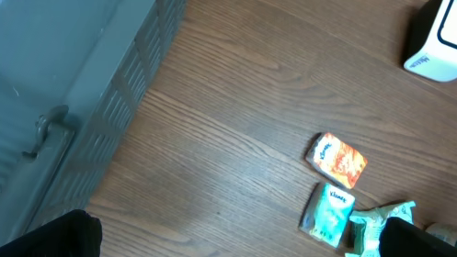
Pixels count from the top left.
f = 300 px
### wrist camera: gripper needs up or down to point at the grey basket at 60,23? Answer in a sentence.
In the wrist camera frame, the gripper points at the grey basket by going up.

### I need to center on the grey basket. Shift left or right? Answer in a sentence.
The grey basket lies to the gripper's left.

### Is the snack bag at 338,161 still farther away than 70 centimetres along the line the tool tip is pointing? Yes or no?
no

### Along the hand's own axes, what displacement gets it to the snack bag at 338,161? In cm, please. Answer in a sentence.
The hand-frame displacement from the fingertips to the snack bag at 338,161 is 14.1 centimetres to the right, 16.0 centimetres down and 28.5 centimetres forward.

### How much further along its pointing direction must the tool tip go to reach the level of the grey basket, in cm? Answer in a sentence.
Projected onto the approach axis, the distance from the fingertips to the grey basket comes to 34.1 centimetres.

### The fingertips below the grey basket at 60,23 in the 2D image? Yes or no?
Yes.

